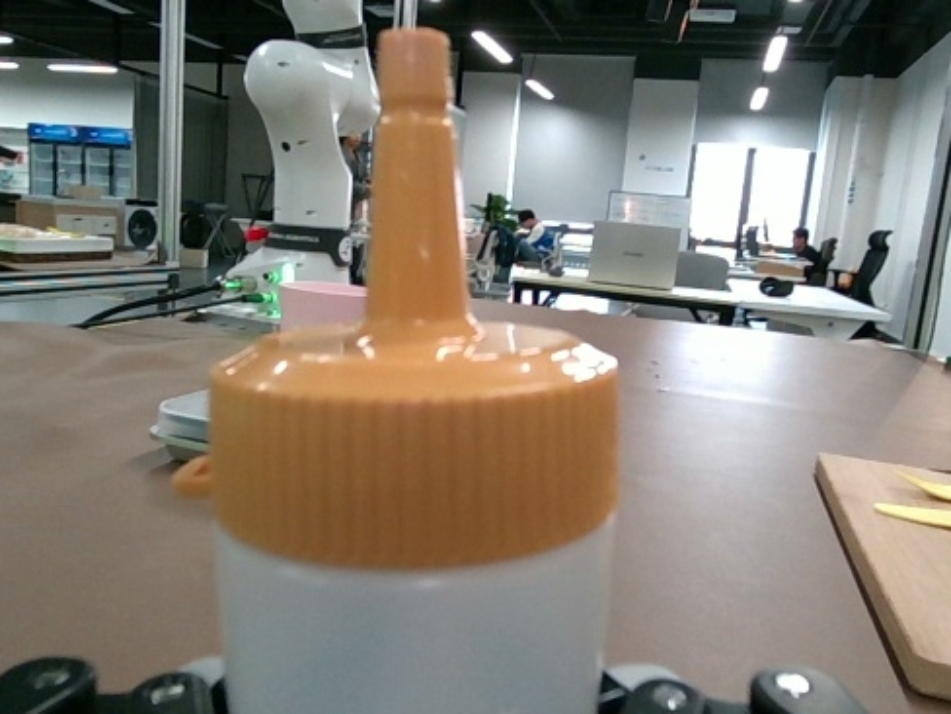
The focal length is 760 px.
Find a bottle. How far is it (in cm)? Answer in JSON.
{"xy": [408, 471], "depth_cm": 8.1}
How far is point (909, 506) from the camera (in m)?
0.50
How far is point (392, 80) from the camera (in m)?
0.10
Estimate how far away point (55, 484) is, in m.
0.45
